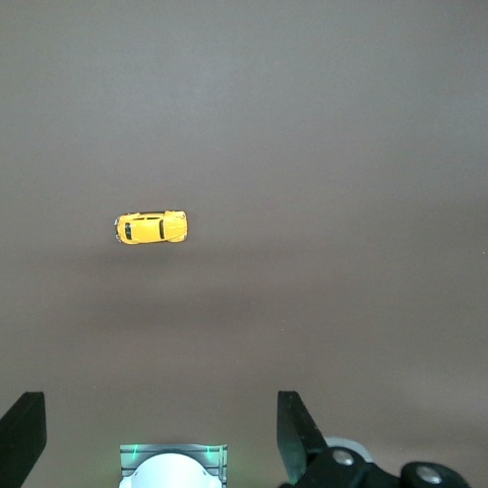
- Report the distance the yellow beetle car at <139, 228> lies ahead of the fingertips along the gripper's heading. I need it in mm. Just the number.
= 427
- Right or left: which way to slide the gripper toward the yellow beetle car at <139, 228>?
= left
